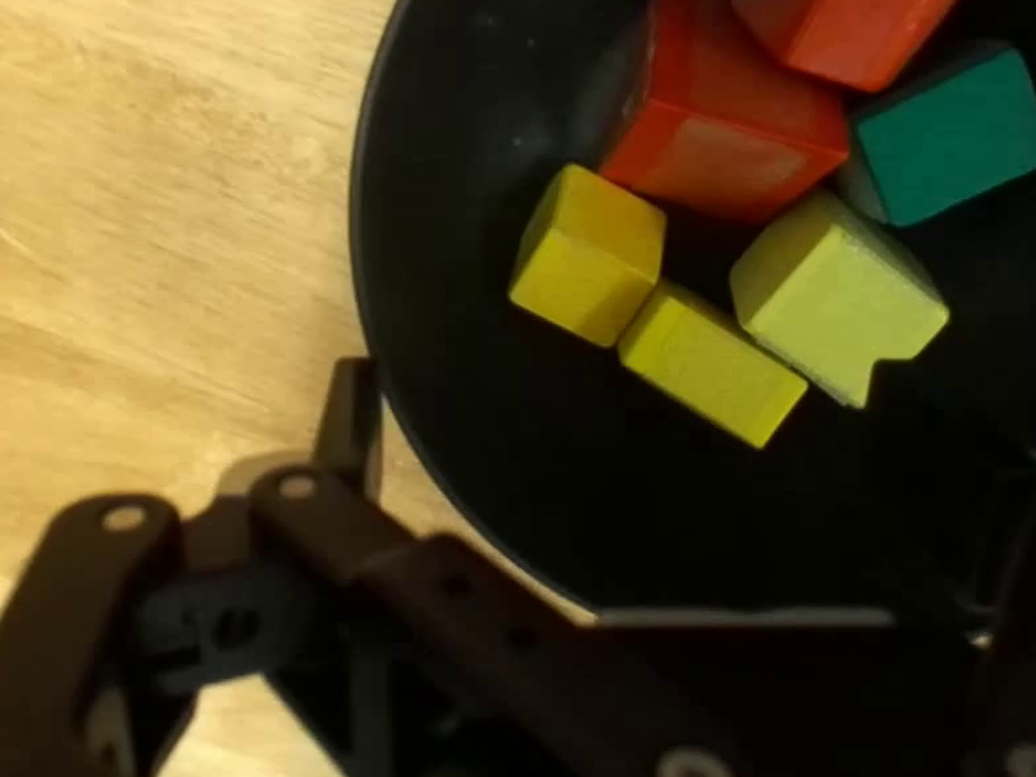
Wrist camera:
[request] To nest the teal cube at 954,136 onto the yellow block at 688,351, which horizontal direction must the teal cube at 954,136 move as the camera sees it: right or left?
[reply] left
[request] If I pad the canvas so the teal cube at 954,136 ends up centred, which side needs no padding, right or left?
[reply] left
